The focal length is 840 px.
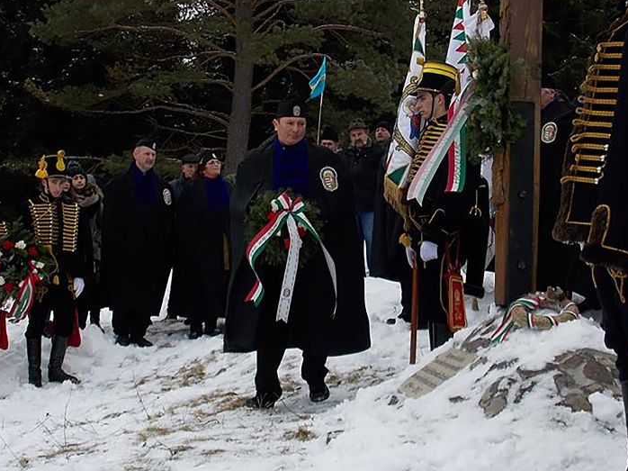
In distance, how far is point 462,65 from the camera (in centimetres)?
698

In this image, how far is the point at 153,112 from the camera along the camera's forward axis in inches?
837

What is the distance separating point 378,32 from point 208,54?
3.98 metres

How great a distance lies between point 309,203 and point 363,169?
5.74 m

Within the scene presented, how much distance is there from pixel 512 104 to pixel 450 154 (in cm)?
60

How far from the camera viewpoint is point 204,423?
20.3ft

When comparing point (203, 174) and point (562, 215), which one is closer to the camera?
point (562, 215)

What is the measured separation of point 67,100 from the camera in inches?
714

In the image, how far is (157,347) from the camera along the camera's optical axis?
10.2m

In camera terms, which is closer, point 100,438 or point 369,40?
point 100,438

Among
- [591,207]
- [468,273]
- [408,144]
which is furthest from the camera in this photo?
[468,273]

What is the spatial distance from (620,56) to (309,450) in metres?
2.95

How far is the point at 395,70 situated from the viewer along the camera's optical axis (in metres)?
17.2

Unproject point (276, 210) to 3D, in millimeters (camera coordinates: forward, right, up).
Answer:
(6407, -285, 192)

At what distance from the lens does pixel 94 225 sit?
10.7 metres

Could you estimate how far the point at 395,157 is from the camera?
7298mm

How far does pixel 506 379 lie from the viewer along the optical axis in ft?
15.9

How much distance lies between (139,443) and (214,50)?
13592 mm

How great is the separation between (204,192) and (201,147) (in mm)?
10414

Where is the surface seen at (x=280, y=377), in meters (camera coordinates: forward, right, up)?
(7.65, -0.31, -1.29)

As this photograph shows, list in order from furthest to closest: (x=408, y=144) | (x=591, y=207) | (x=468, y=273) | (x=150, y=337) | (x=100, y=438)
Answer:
1. (x=150, y=337)
2. (x=468, y=273)
3. (x=408, y=144)
4. (x=100, y=438)
5. (x=591, y=207)

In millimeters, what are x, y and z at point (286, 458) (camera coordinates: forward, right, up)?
(5050, -164, -1335)

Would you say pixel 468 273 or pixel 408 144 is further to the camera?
pixel 468 273
